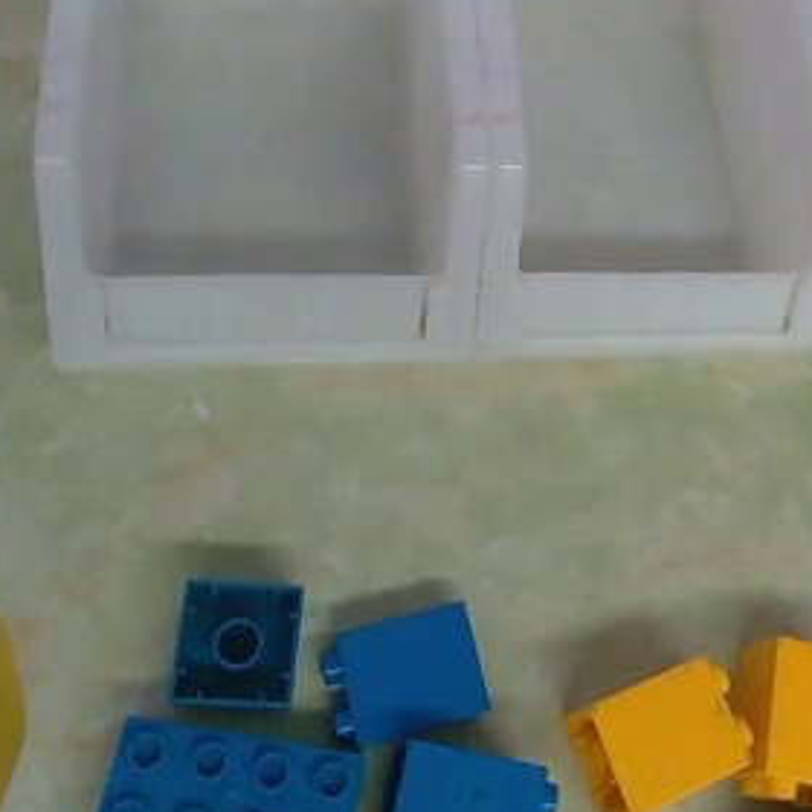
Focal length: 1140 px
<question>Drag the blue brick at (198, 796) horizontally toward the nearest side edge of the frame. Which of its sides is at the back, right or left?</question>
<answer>right</answer>
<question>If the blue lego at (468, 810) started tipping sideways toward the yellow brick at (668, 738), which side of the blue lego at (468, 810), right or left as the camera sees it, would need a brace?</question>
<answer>right</answer>
